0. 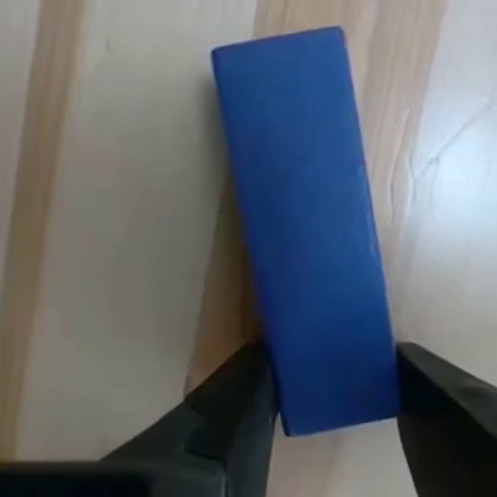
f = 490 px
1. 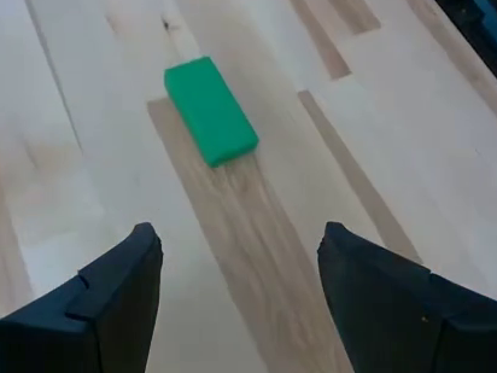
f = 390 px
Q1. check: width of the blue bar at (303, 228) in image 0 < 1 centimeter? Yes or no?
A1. No

